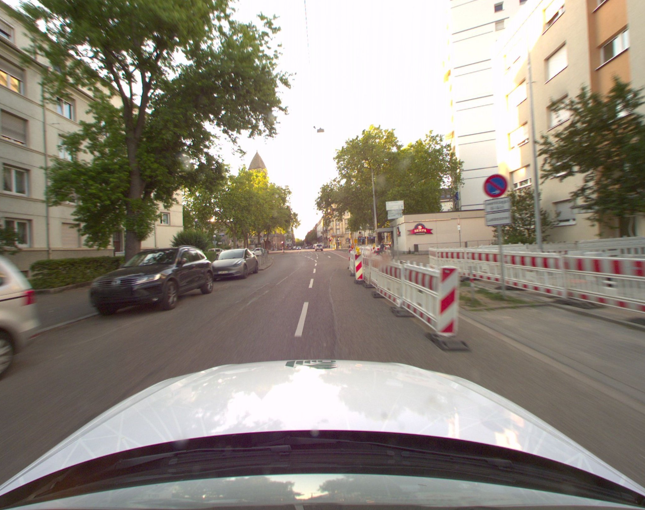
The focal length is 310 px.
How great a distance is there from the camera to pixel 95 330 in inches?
252

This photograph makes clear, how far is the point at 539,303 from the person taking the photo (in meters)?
7.36

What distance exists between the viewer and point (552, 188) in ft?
60.3

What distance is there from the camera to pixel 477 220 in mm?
34013

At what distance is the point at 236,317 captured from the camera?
6.76 meters

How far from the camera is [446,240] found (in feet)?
112

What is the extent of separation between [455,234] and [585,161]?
80.1 feet

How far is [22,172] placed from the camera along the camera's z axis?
56.4 ft

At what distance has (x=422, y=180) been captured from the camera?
46.3 metres

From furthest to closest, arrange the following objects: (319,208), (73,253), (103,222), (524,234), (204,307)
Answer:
(319,208)
(73,253)
(524,234)
(103,222)
(204,307)

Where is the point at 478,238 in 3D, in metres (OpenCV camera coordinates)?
(16.65, -1.81, 34.03)

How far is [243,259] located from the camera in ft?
53.4

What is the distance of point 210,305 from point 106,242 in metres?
10.3

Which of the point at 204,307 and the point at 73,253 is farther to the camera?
the point at 73,253

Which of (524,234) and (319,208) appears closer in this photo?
(524,234)

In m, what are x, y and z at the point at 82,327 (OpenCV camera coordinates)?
(-5.47, 1.61, 6.74)

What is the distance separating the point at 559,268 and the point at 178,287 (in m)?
9.43

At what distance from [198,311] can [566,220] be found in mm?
20093

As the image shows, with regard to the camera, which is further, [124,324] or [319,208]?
[319,208]

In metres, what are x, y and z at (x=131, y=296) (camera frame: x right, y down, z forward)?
(-4.63, 0.98, 7.18)

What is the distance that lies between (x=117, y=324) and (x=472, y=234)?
34.5m

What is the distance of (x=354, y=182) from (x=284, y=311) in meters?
42.7

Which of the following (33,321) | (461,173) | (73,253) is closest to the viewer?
(33,321)
